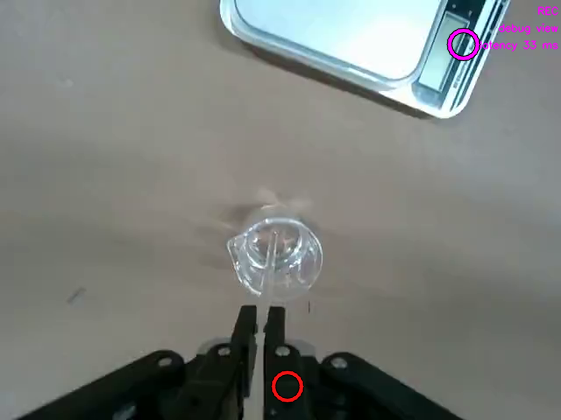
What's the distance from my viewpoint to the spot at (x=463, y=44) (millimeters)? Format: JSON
{"estimate_mm": 258}
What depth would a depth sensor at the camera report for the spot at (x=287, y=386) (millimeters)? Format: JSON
{"estimate_mm": 85}
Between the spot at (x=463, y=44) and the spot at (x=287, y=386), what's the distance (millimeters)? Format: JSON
{"estimate_mm": 281}
